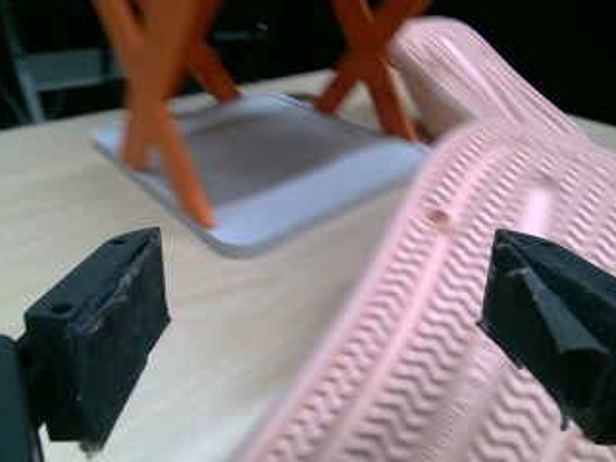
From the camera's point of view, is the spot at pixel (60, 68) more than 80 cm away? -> yes
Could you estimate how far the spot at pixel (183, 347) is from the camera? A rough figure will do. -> 21 cm
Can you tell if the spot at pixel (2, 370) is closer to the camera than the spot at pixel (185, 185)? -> yes
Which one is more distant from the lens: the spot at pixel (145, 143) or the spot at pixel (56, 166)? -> the spot at pixel (56, 166)
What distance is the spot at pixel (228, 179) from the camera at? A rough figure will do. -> 34 cm
